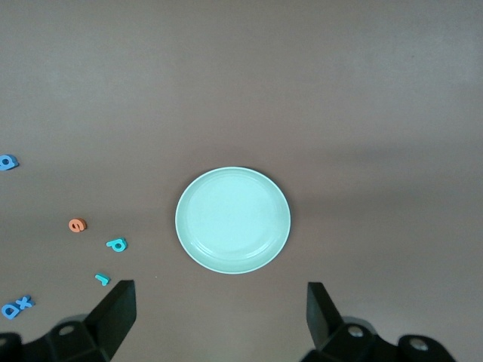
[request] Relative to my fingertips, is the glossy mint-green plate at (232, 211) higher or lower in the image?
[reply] Higher.
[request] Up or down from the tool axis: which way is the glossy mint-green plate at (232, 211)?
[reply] Down.
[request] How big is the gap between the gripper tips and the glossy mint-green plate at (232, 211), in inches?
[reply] About 14.0in.
